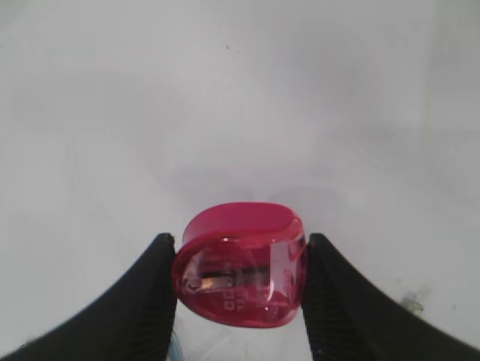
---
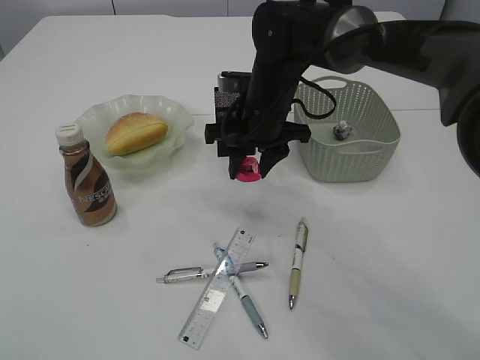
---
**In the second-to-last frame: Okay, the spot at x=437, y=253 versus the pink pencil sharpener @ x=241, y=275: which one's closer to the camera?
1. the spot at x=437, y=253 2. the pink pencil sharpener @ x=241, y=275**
2.

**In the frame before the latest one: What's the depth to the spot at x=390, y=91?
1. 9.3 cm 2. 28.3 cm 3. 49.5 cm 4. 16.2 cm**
4.

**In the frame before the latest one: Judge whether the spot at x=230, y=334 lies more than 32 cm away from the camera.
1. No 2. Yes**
1.

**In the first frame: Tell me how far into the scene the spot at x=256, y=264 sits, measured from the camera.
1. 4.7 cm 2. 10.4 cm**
2.

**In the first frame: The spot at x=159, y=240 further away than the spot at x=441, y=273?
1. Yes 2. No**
2.

